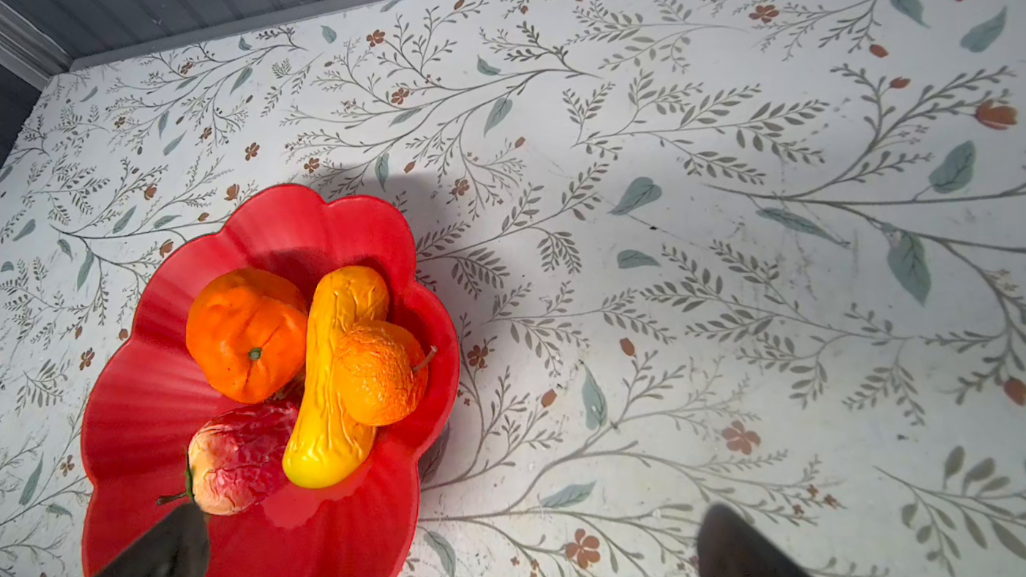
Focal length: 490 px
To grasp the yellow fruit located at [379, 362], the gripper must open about 4.8 centimeters.
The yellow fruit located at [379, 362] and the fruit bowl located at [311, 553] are 11.0 centimeters apart.
